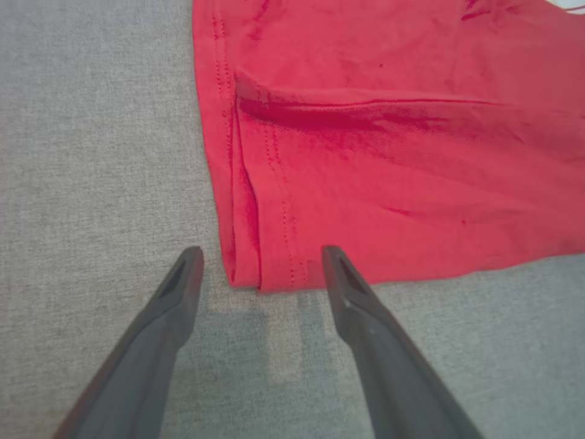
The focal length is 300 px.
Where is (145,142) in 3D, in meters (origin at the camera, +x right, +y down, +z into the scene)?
(-0.070, -0.037, 0.139)

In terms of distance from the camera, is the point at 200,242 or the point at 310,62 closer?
the point at 200,242

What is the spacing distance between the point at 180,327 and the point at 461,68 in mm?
230

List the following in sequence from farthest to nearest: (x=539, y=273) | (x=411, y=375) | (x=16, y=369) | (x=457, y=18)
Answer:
(x=457, y=18) > (x=539, y=273) > (x=16, y=369) > (x=411, y=375)

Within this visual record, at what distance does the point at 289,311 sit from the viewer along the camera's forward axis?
0.433ft

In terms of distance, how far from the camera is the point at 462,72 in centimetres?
20.4

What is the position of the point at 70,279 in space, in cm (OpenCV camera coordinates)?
(-9.1, 2.5, 11.3)

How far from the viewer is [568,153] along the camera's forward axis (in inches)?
7.60

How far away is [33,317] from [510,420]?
0.226 metres

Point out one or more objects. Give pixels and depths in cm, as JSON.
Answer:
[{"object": "folded red cotton shirt", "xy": [428, 183], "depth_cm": 16.5}]

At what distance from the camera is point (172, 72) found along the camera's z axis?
0.512 feet

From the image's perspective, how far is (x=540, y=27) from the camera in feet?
0.797

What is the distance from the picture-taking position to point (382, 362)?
6.5 cm

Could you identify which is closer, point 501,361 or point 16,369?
point 16,369

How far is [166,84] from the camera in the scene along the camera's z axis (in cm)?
15.3

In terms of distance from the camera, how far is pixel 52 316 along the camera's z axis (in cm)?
10.8

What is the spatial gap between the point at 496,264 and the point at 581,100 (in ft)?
0.552

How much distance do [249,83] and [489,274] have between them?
0.159 meters
